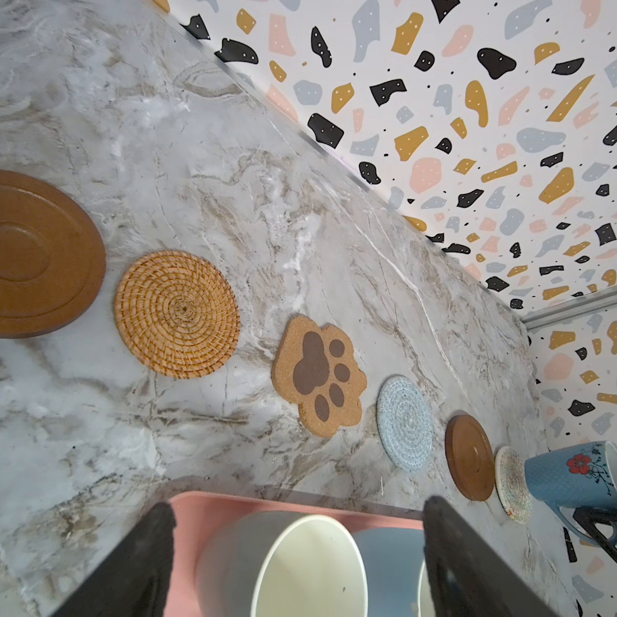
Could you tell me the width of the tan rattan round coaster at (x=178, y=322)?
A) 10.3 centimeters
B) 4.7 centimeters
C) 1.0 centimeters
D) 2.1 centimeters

A) 10.3 centimeters

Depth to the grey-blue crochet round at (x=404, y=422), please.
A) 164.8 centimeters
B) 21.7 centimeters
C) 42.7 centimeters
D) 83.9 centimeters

C) 42.7 centimeters

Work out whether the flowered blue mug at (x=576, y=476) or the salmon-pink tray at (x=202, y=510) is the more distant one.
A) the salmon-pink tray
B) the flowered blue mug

B) the flowered blue mug

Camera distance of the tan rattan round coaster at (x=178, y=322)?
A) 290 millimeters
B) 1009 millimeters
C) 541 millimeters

A) 290 millimeters

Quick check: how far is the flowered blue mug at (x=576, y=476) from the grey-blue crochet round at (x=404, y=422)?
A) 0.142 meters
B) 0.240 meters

B) 0.240 meters

